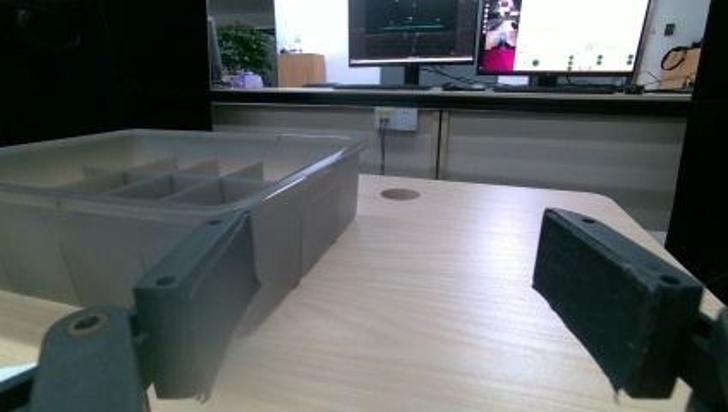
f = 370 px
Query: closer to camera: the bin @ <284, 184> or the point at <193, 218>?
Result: point at <193, 218>
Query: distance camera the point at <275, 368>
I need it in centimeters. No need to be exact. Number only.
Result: 18
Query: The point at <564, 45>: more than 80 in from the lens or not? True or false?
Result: False
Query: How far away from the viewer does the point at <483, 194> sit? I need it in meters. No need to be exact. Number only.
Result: 0.47
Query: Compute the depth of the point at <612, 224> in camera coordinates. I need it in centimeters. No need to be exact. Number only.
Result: 37
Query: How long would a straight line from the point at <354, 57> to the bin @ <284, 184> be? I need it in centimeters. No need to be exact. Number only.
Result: 175
